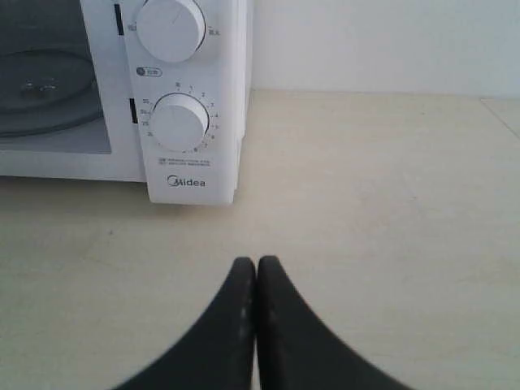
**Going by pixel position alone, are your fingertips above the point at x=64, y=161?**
No

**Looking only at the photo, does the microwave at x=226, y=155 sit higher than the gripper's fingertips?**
Yes

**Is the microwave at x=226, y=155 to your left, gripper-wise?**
Yes

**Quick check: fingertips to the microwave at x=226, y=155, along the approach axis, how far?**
About 23.0 centimetres

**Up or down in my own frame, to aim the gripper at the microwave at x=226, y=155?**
Down

